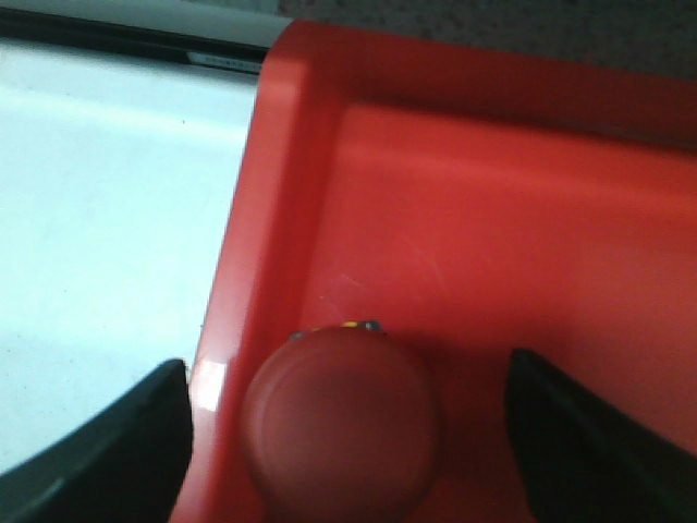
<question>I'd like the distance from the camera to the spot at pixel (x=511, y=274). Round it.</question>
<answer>18 centimeters</answer>
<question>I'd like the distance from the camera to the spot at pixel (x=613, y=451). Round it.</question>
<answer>8 centimeters</answer>
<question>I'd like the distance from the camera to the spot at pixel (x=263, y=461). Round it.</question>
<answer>10 centimeters</answer>
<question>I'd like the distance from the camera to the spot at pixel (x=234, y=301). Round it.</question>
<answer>15 centimeters</answer>
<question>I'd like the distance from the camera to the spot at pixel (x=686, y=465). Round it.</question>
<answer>7 centimeters</answer>
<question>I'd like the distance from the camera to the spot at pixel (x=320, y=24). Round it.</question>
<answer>16 centimeters</answer>
